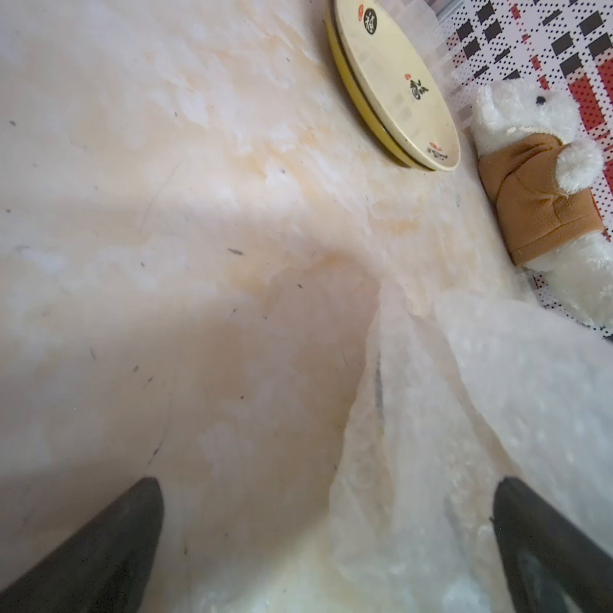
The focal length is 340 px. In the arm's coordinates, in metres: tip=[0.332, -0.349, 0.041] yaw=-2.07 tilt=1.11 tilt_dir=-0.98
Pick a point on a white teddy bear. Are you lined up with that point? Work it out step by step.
White teddy bear: pixel (541, 195)
Going straight down, the gripper lands at: (263, 494)
Error right in the picture ≈ 0.298 m
Error up in the picture ≈ 0.264 m
Picture right, in the arm's axes = (cos(yaw), sin(yaw)) = (cos(-2.07), sin(-2.07)) = (-0.479, -0.878)
Picture up, in the arm's axes = (-sin(yaw), cos(yaw)) = (0.878, -0.479)
Move = error right · picture right + error up · picture up = 0.298 · (-0.479, -0.878) + 0.264 · (0.878, -0.479) = (0.089, -0.388) m
New position = tip + move = (0.332, -0.349) + (0.089, -0.388) = (0.421, -0.737) m
Length of the move = √(0.089² + (-0.388)²) = 0.398 m
Lined up (within 0.02 m)? 0.398 ≥ 0.02, so no
